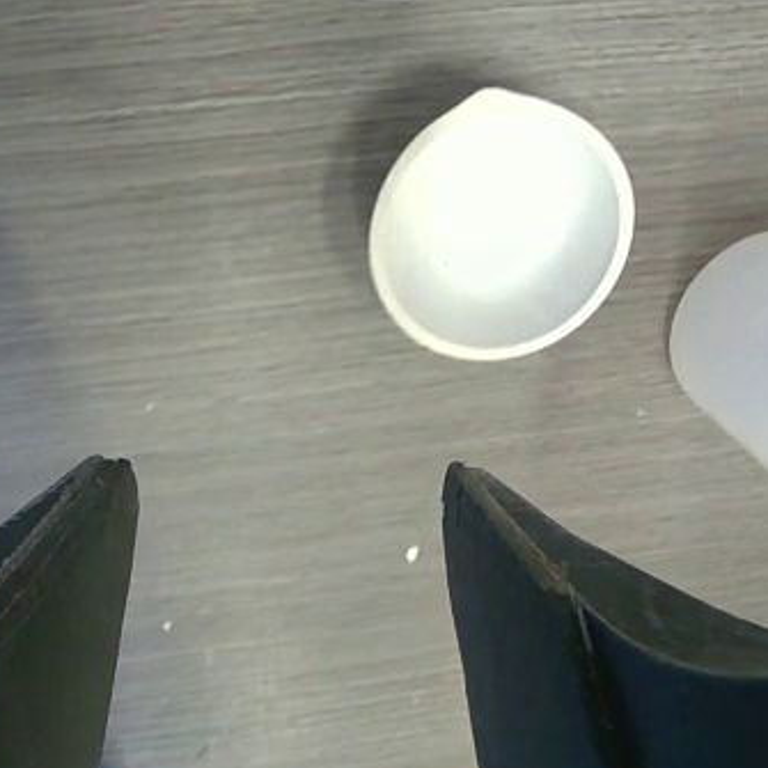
gripper close to the small white cup: should it move right or left to line up?
Answer: right
In the direction the gripper is pointing, would moving 20 cm leave the fingertips short of the small white cup?
Answer: no
